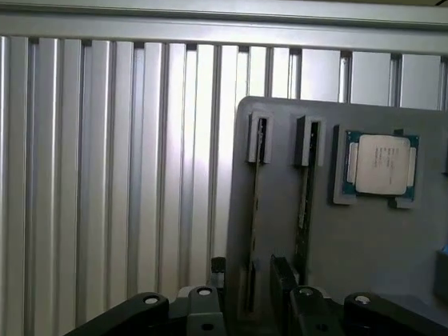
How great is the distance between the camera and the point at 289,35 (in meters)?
0.243

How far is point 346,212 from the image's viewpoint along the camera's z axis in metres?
0.238

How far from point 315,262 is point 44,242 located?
0.209 meters

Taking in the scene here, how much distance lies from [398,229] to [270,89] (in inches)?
5.71

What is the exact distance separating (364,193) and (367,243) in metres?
0.042

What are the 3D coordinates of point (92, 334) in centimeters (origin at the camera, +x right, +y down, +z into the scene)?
(-3.4, 4.3, 8.0)

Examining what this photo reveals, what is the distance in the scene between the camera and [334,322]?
0.084 metres

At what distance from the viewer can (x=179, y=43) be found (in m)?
0.243

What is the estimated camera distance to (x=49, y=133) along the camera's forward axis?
0.788 feet

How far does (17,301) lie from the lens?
240 millimetres

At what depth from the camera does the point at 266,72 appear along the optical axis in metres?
0.244

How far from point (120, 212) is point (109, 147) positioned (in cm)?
5.1

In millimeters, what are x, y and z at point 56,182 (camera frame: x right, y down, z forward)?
(-129, 11, 241)

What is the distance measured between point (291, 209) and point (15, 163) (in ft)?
0.705

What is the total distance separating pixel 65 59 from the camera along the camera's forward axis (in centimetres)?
24.0

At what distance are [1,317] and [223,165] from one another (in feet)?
0.689

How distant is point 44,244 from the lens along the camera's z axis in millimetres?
240

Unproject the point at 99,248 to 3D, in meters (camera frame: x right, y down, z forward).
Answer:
(-0.096, 0.062, 0.241)
